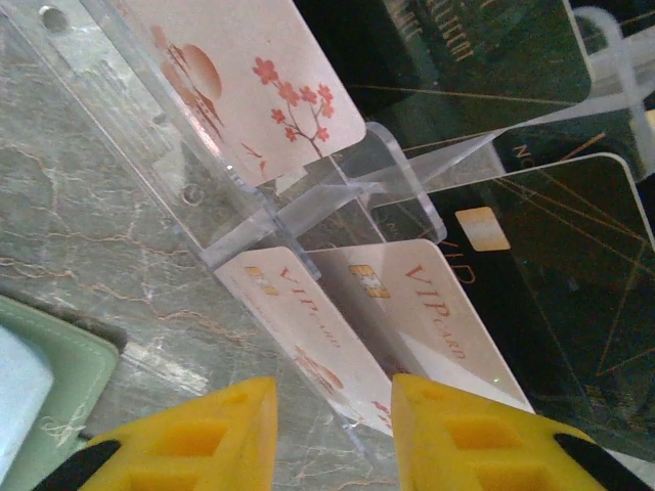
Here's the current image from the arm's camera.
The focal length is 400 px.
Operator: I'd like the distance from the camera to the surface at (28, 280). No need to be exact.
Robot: The depth is 13 centimeters.
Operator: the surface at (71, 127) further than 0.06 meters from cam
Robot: yes
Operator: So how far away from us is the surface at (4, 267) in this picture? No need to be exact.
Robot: The surface at (4, 267) sits about 13 centimeters away.
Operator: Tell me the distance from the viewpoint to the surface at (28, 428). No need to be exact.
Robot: The camera is 12 centimeters from the surface at (28, 428).
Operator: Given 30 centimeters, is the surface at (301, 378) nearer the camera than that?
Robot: yes
